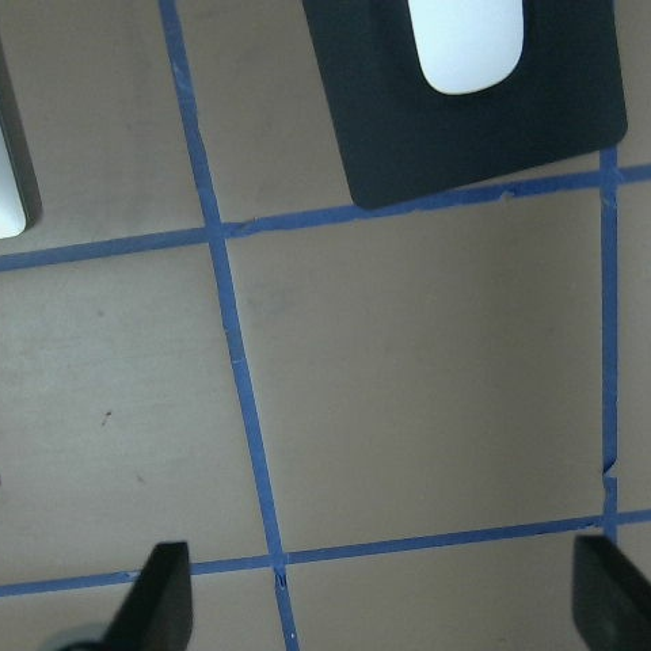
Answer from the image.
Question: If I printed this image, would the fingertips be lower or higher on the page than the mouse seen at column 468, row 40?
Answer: In the image, the fingertips appear lower than the mouse seen at column 468, row 40.

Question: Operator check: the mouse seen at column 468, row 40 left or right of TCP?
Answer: I'd say right.

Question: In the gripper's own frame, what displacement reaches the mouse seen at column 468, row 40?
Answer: The gripper should go 0.062 meters right, 0.197 meters up and 0.200 meters forward.

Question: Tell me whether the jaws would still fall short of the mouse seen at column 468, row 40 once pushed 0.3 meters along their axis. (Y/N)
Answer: N.

